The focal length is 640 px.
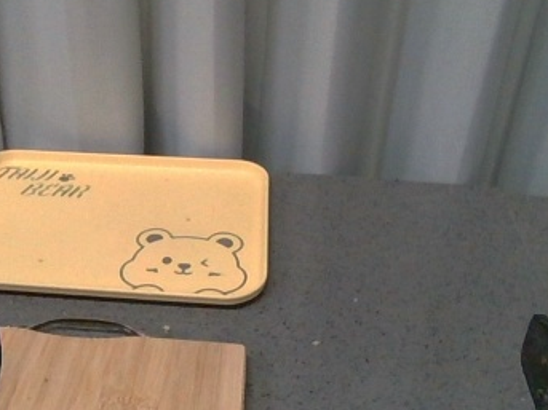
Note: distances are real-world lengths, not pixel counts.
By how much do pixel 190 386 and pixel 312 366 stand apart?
9.7cm

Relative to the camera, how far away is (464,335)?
20.02 inches

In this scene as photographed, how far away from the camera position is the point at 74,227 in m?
0.590

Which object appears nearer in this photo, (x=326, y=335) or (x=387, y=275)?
(x=326, y=335)

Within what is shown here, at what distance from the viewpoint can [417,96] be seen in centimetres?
69.7

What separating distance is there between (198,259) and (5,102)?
31.8 cm

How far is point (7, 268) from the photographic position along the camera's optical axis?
0.533m

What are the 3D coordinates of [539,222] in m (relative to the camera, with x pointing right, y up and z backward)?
(0.259, -0.017, -0.662)

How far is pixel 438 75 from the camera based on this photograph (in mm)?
673

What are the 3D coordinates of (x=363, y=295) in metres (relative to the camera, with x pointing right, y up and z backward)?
(0.072, -0.075, -0.540)

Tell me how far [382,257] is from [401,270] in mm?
23

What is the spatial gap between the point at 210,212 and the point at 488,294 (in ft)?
0.846

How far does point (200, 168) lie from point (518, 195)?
1.116ft

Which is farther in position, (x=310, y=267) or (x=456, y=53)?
(x=456, y=53)

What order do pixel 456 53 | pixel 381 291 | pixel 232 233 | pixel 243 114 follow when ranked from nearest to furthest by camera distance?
pixel 381 291 → pixel 232 233 → pixel 456 53 → pixel 243 114

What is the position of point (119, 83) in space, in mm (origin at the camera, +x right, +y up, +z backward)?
(-165, 130, -662)

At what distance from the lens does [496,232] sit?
642 mm

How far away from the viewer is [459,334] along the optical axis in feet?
1.673

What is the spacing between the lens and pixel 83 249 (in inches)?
22.11

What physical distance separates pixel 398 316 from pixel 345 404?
106 millimetres

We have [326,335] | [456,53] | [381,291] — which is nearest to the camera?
[326,335]

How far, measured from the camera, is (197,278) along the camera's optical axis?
1.762ft

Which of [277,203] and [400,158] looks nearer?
[277,203]
